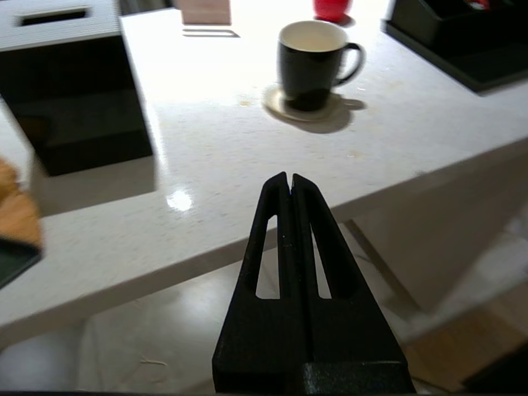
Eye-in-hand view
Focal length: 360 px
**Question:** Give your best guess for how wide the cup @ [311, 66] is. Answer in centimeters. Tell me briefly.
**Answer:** In reality, the cup @ [311, 66] is 9.4 centimeters wide.

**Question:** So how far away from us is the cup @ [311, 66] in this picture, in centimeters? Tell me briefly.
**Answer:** The estimated depth of the cup @ [311, 66] from the camera is 45.8 centimeters.

